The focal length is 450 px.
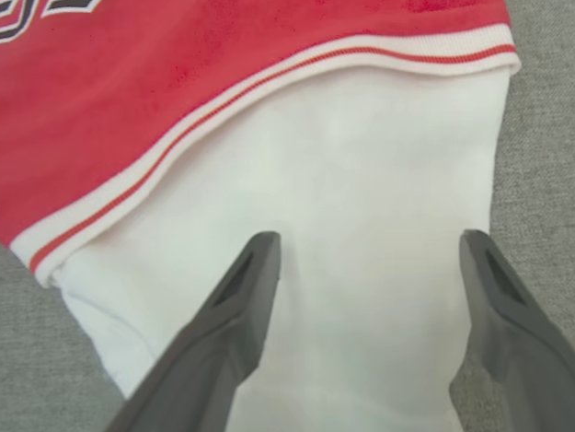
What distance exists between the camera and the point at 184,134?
131 mm

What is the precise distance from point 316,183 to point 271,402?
0.188 ft

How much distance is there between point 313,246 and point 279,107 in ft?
0.130

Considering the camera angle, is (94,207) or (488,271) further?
(94,207)

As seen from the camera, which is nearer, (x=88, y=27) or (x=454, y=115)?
(x=454, y=115)

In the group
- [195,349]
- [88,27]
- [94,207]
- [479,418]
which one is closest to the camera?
[195,349]

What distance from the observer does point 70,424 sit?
14.1 centimetres

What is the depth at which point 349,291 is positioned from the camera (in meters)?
0.117

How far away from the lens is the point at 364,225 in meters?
0.120

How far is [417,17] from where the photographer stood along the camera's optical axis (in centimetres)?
13.0

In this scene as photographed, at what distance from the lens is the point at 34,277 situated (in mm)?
154

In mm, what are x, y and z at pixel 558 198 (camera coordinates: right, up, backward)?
(75, 5, -115)

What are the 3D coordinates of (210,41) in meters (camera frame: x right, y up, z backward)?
(-0.025, 0.057, -0.153)

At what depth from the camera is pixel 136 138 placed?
14.5cm

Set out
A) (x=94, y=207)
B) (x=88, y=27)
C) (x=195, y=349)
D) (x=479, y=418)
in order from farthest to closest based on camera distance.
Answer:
(x=88, y=27)
(x=94, y=207)
(x=479, y=418)
(x=195, y=349)

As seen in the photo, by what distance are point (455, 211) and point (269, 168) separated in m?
0.053

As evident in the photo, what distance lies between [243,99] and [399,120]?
43 mm

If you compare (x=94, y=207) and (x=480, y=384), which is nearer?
(x=480, y=384)

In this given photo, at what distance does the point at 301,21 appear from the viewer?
0.483ft

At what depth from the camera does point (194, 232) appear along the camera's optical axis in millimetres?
133

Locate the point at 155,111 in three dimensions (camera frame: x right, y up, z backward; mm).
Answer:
(-39, 32, -147)

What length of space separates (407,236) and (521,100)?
0.057m

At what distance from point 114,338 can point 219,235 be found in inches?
1.50
